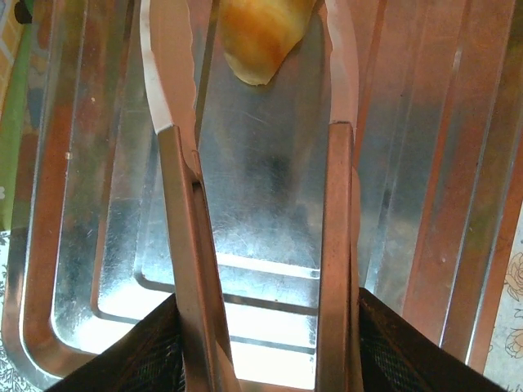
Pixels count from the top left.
* **sideways and up-down end effector shift to the tray @ <425, 163>:** Right: 85 mm, up: 12 mm
* **range to the tray @ <425, 163>:** 170 mm
